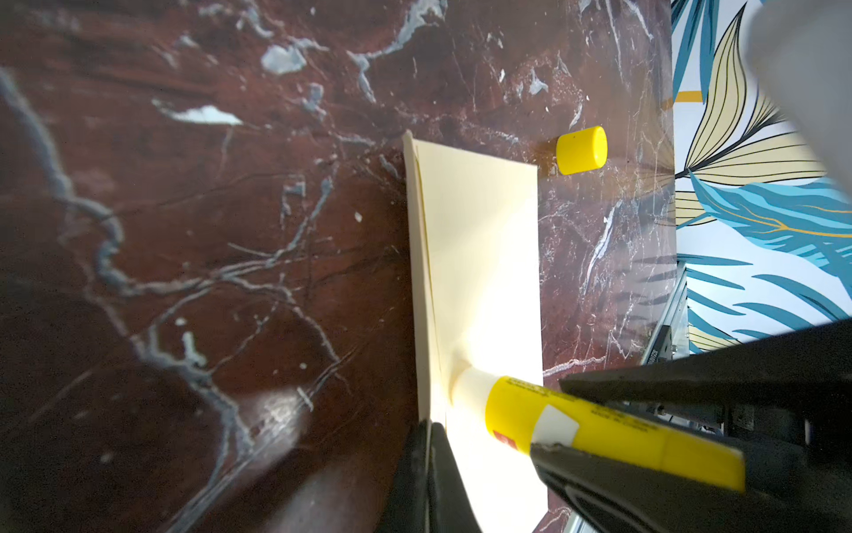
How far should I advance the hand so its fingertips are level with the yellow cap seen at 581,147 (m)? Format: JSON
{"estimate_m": 0.145}

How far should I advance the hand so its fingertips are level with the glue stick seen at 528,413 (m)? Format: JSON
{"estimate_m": 0.011}

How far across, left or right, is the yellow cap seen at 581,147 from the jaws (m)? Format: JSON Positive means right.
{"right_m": 0.103}

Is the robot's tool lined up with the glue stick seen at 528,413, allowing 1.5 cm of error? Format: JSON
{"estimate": false}

